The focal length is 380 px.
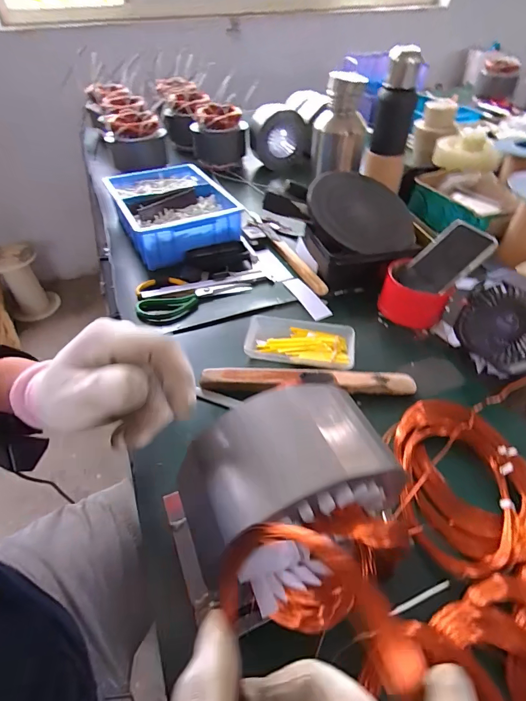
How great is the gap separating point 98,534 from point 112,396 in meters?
0.434

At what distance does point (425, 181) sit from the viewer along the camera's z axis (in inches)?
33.90

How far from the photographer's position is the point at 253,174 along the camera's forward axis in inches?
43.94

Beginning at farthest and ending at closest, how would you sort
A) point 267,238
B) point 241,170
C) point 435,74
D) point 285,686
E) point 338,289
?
point 435,74, point 241,170, point 267,238, point 338,289, point 285,686

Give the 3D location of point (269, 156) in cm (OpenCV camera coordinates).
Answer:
(1.7, -54.4, 106.5)

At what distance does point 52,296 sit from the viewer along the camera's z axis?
1.890 meters

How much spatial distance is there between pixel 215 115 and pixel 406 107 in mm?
501

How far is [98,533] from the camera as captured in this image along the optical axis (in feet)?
1.785

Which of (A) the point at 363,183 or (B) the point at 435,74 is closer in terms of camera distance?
(A) the point at 363,183

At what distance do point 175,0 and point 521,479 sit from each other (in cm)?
180.2

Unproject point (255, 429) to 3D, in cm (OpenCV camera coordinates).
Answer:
(-0.5, 5.1, 24.6)

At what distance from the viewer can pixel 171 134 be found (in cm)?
113.2

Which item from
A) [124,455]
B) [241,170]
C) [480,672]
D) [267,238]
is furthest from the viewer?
[124,455]

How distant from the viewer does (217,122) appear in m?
0.990

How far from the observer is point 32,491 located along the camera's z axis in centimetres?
125.2

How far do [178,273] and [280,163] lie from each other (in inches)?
23.71

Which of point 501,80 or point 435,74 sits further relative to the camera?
point 435,74

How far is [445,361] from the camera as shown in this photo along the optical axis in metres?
0.546

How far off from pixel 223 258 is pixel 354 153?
45.5 cm

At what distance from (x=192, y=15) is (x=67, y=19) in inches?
17.71

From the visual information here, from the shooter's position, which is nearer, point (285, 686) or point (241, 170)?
point (285, 686)

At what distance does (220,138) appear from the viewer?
1.067m

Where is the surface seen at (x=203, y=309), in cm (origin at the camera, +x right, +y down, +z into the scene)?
(-9.7, -6.7, 62.6)
